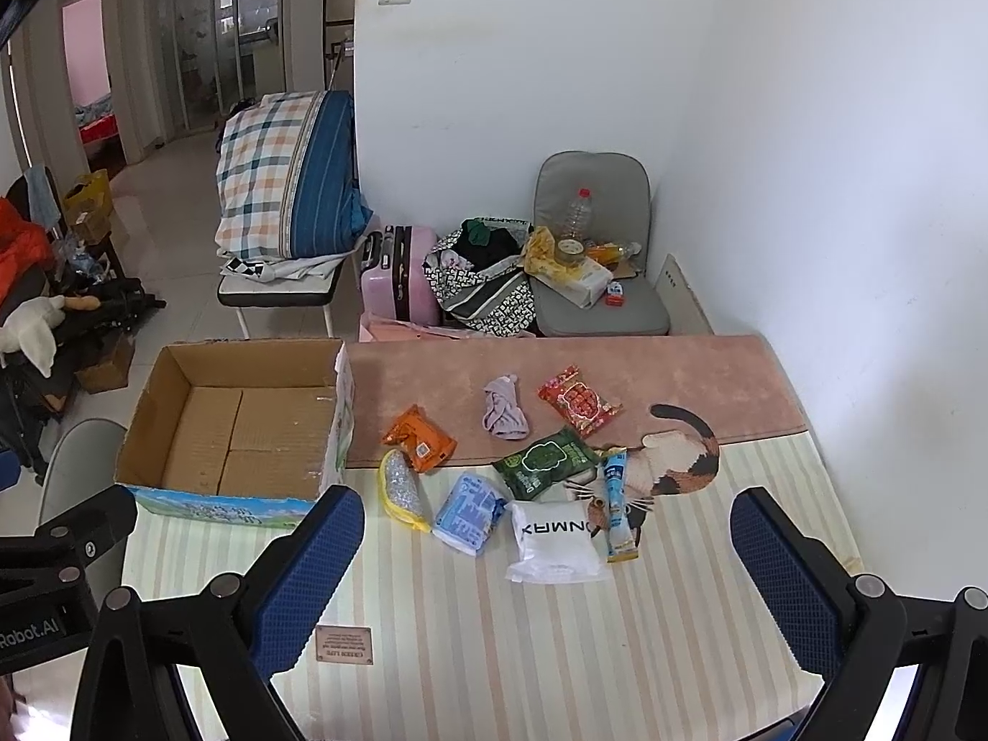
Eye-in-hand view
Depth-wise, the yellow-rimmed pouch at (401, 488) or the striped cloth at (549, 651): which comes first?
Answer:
The striped cloth.
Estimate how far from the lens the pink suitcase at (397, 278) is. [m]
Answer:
1.203 metres.
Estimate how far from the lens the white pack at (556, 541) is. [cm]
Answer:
50.8 centimetres.
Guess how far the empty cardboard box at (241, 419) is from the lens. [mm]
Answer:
579 millimetres.
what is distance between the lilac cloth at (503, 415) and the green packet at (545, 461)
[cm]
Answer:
9.0 centimetres.
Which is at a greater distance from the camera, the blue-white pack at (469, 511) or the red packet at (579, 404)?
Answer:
The red packet.
